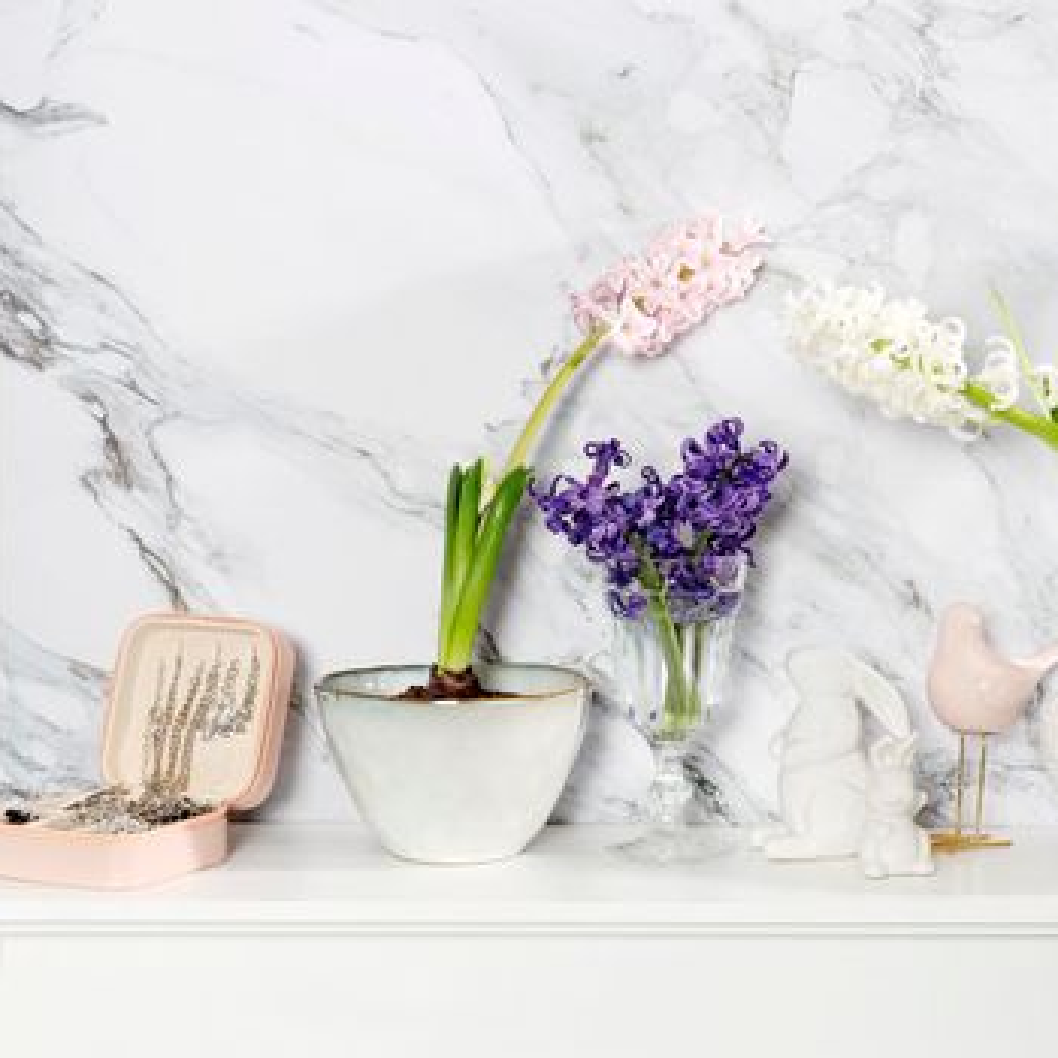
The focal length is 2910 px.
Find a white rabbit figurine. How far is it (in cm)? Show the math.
Position in the image: (829, 754)
Edge pixels: (808, 856), (847, 654)
Size in pixels = sqrt((847 - 808)^2 + (856 - 654)^2) = 206 px
Actual size: about 10.9 cm
Distance = focal length * actual size / size in pixels = 2910 * 10.9 / 206 = 154.0 cm
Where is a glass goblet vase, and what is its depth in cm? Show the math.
Position in the image: (675, 708)
Edge pixels: (669, 860), (678, 593)
Size in pixels = sqrt((678 - 669)^2 + (860 - 593)^2) = 267 px
Actual size: about 14.0 cm
Distance = focal length * actual size / size in pixels = 2910 * 14.0 / 267 = 152.6 cm
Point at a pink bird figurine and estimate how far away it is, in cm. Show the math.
Position in the image: (980, 699)
Edge pixels: (959, 850), (983, 615)
Size in pixels = sqrt((983 - 959)^2 + (850 - 615)^2) = 236 px
Actual size: about 12.5 cm
Distance = focal length * actual size / size in pixels = 2910 * 12.5 / 236 = 154.1 cm
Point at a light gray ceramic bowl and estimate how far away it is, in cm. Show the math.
Position in the image: (454, 757)
Edge pixels: (337, 760), (575, 754)
Size in pixels = sqrt((575 - 337)^2 + (760 - 754)^2) = 238 px
Actual size: about 12.2 cm
Distance = focal length * actual size / size in pixels = 2910 * 12.2 / 238 = 149.2 cm
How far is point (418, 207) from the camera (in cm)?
156.7
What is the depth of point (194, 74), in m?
1.56
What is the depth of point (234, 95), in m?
1.56
